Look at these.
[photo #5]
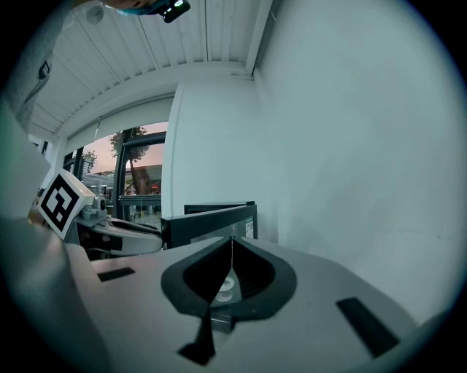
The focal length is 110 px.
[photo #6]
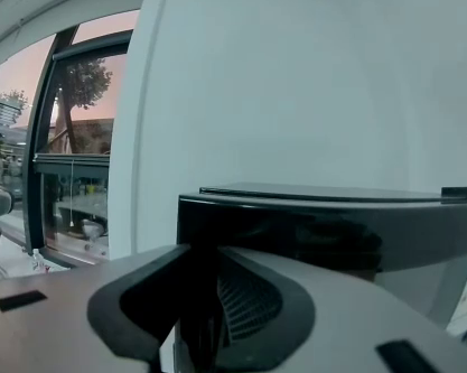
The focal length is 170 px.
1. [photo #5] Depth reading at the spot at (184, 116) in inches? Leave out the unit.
40.0
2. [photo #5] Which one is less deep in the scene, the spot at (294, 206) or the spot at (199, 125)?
spot at (294, 206)
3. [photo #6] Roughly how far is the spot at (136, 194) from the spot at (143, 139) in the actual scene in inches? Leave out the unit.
7.6
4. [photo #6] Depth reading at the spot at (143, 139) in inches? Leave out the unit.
20.1
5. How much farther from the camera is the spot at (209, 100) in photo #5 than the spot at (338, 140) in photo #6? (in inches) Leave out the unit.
20.1
